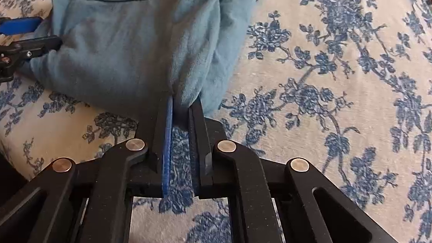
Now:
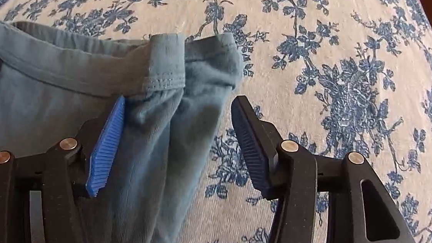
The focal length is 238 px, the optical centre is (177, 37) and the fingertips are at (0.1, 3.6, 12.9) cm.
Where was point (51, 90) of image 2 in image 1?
[128, 4]
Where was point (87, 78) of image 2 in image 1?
out of view
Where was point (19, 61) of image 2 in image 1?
out of view
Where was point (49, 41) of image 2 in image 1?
out of view
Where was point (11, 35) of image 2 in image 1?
out of view
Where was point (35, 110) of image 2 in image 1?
[115, 19]
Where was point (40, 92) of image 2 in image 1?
[118, 7]
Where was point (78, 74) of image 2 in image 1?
out of view
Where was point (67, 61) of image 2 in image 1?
out of view
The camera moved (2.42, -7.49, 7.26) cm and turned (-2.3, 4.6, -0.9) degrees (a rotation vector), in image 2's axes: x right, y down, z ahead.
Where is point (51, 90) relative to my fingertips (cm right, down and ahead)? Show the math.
Match in image 1: (128, 4)
Lens distortion: too large to triangulate
Depth ≈ 14.5 cm
Right of the camera ≈ -8.7 cm
Down from the camera ≈ 3.6 cm
From the fingertips = (right, down, depth) - fingertips = (-8.7, 3.6, 14.5) - (0.1, 3.6, 12.9) = (-8.8, 0.0, 1.6) cm
Is that point where the fingertips would close? no
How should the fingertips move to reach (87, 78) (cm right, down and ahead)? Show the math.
Match in image 1: out of view, so can't triangulate
Depth ≈ 14.1 cm
Right of the camera ≈ -5.7 cm
Down from the camera ≈ 2.5 cm
From the fingertips = (right, down, depth) - fingertips = (-5.7, 2.5, 14.1) - (0.1, 3.6, 12.9) = (-5.8, -1.1, 1.2) cm
Is that point where the fingertips would close? no
